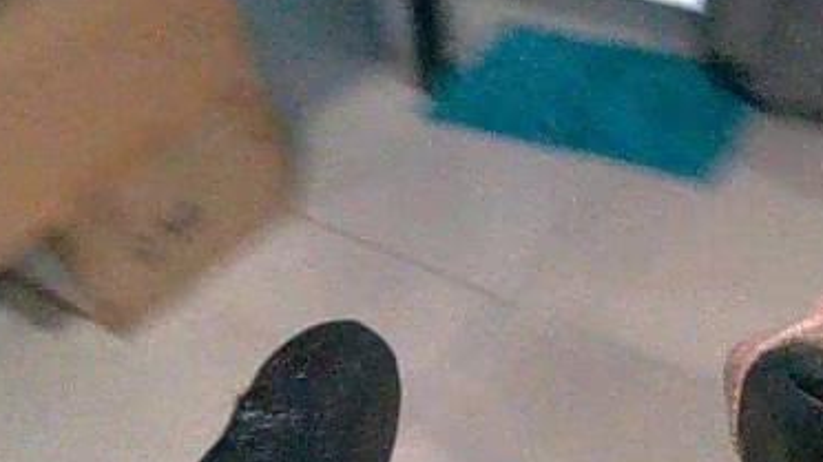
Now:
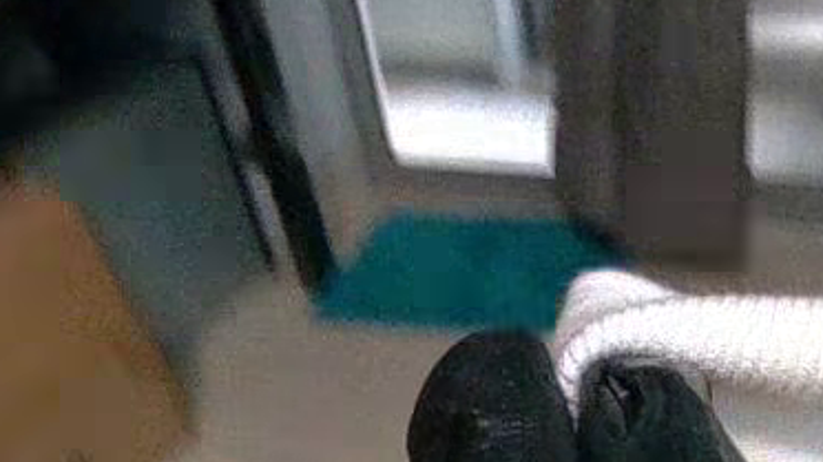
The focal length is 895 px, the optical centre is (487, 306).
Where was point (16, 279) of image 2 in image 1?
[157, 12]
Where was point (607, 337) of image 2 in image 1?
moved
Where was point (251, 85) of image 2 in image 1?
out of view
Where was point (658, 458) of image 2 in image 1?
on the gripper
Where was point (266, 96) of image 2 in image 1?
out of view
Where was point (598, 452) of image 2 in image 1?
on the gripper
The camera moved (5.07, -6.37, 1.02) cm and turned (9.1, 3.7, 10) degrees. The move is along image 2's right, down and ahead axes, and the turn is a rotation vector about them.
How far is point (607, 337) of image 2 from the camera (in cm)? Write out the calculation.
Same point in image 1: it moved, so can't triangulate
Depth by eye ≈ 8.4 cm
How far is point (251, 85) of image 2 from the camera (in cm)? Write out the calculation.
Same point in image 1: out of view, so can't triangulate
Depth by eye ≈ 126.5 cm
